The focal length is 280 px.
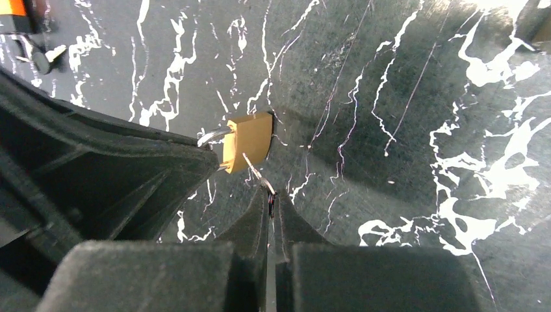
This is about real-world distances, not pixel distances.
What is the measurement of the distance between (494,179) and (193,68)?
200 millimetres

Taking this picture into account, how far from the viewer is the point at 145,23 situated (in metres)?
0.217

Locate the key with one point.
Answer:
[256, 174]

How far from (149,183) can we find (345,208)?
12.2 centimetres

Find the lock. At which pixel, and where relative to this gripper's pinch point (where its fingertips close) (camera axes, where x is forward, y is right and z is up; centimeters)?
(249,142), offset (3.2, -0.9, 2.8)

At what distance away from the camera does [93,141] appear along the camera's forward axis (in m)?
0.090

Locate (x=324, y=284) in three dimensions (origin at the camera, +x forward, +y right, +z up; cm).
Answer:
(3.2, 0.5, -1.4)

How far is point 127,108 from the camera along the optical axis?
266mm

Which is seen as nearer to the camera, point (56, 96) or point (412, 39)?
point (412, 39)

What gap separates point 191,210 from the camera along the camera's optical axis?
0.272 meters

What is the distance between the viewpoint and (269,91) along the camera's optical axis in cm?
18.5

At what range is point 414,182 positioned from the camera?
0.159 meters

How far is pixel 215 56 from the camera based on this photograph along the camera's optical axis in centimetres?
19.6

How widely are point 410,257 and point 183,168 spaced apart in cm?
12.2

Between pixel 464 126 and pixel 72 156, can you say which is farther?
pixel 464 126

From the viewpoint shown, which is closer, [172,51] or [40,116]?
[40,116]

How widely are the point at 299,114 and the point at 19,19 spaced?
1.018ft

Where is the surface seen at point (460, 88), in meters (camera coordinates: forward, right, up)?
(0.133, 0.088, 0.034)

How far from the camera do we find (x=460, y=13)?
12.4 cm
